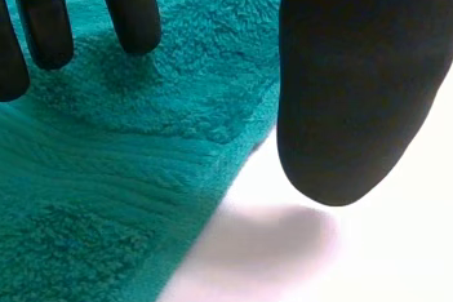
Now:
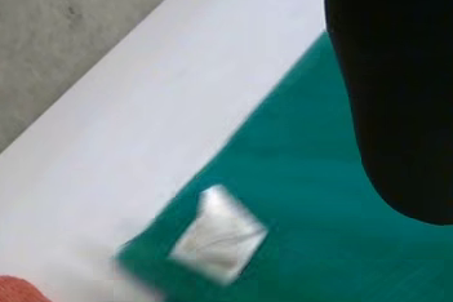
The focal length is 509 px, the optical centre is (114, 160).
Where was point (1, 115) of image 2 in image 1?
out of view
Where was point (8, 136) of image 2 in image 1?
out of view
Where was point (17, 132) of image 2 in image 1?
out of view
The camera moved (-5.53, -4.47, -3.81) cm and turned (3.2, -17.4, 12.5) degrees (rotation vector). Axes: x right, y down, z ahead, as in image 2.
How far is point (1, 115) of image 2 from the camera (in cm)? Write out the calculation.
Same point in image 1: out of view, so can't triangulate
Depth ~ 66.5 cm
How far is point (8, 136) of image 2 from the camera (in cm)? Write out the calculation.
Same point in image 1: out of view, so can't triangulate
Depth ~ 67.1 cm
